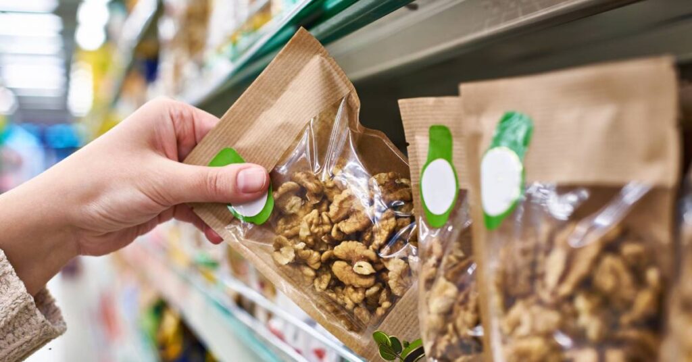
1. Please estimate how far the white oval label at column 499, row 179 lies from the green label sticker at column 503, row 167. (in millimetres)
7
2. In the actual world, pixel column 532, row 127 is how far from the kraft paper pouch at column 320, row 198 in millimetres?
189
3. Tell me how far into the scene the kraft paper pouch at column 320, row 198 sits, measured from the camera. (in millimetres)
511
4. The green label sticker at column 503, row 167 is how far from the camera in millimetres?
371
